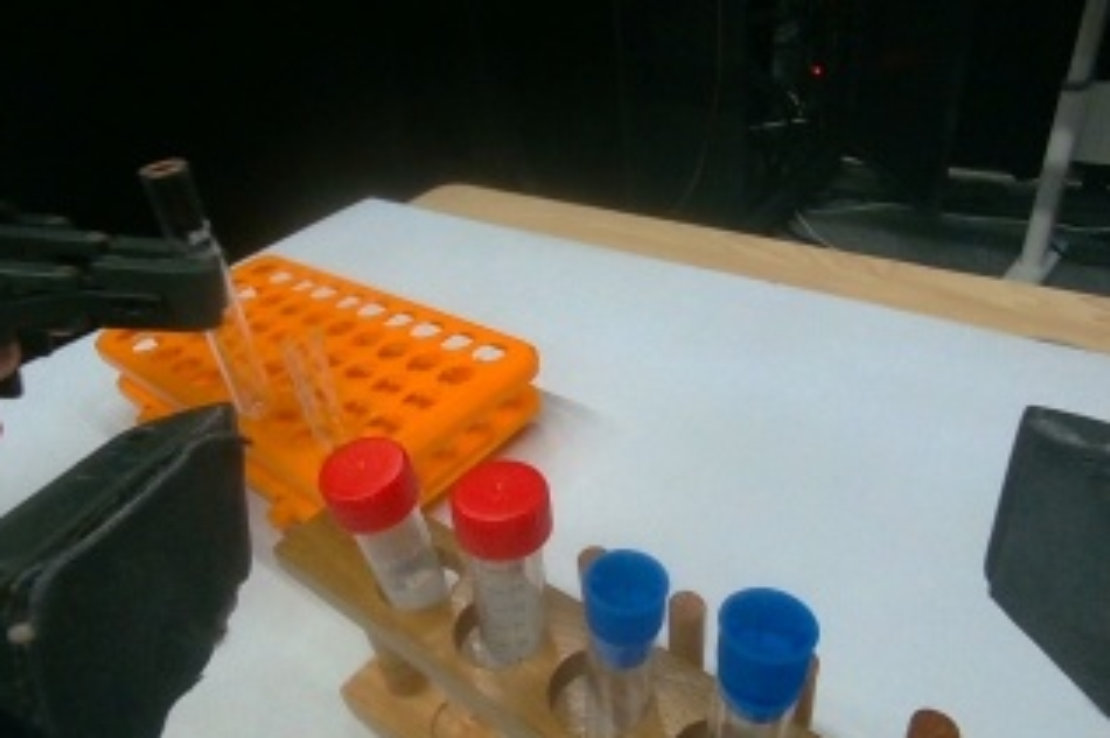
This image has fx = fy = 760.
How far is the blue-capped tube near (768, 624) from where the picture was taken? 13.0 centimetres.
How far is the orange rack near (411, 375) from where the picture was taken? 35.5 centimetres.
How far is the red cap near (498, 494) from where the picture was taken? 15.5 centimetres.
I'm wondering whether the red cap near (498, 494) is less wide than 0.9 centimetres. No.
